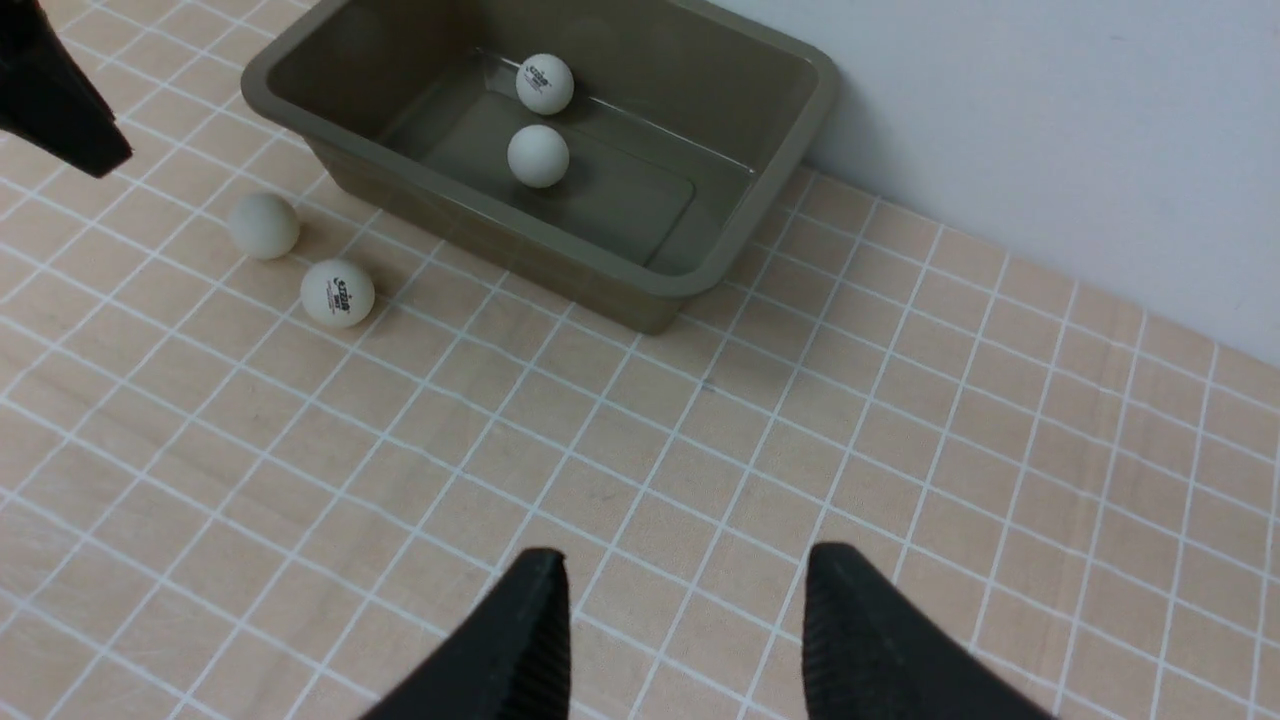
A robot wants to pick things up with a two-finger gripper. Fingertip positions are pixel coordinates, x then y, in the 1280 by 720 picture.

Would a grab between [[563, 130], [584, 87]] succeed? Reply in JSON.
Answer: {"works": false, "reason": "slips"}

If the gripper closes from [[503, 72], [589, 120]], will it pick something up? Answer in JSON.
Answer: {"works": true}

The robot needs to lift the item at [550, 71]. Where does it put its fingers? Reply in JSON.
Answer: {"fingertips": [[498, 85], [589, 111]]}

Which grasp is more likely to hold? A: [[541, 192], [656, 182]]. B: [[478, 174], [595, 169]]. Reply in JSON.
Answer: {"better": "B", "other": "finger_hits_object"}

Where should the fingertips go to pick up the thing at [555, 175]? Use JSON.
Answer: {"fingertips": [[493, 169], [581, 171]]}

